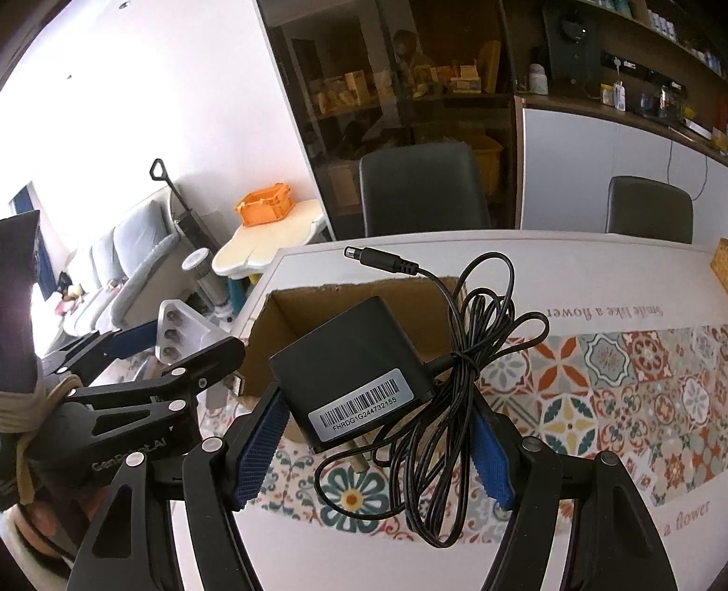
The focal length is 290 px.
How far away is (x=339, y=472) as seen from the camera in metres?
0.31

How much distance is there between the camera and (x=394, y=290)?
12.74 inches

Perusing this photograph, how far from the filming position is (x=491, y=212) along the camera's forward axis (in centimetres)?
119.7

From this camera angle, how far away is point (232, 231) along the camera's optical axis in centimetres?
187.4

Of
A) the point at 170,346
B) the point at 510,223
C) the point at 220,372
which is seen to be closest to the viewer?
the point at 220,372

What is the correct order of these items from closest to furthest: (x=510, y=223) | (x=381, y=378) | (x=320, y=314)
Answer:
(x=381, y=378) → (x=320, y=314) → (x=510, y=223)

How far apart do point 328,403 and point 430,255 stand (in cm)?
52.0

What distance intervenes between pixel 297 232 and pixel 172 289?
1101 mm

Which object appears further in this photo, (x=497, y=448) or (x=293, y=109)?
(x=293, y=109)

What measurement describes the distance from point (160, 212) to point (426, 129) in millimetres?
1839

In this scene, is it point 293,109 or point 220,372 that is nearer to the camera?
point 220,372

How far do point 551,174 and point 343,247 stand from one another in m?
0.81

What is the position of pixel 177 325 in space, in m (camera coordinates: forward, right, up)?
(0.170, -0.129, -0.019)

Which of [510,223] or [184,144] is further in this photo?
[184,144]

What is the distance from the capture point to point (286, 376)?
10.7cm

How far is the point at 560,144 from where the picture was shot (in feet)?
2.39

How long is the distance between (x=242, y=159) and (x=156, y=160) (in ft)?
1.83

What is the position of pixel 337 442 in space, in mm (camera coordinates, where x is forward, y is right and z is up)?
(94, -10, -53)

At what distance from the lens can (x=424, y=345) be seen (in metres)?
0.39

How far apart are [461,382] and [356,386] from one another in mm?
39

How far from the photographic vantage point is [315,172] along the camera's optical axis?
3.788ft

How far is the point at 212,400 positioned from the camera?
0.481 ft

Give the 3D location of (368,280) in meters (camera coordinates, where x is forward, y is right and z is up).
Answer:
(0.569, 0.008, 0.029)
